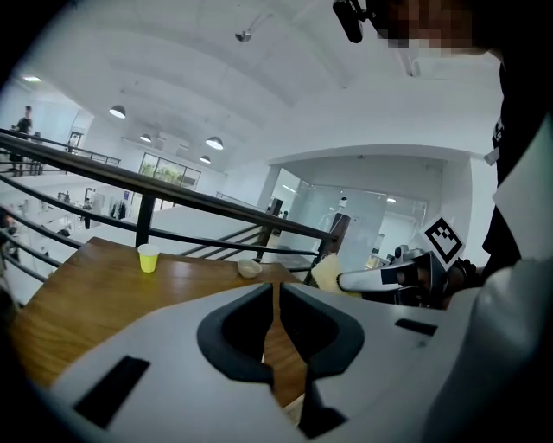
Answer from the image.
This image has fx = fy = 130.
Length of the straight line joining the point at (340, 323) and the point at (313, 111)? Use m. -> About 3.50 metres.
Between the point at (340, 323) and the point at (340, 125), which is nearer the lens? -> The point at (340, 323) is closer.
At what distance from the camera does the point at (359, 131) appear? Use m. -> About 1.56 metres.
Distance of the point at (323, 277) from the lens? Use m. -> It's about 0.18 metres away.
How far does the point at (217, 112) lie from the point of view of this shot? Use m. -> Around 3.14 metres.
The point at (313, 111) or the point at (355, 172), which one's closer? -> Closer: the point at (313, 111)
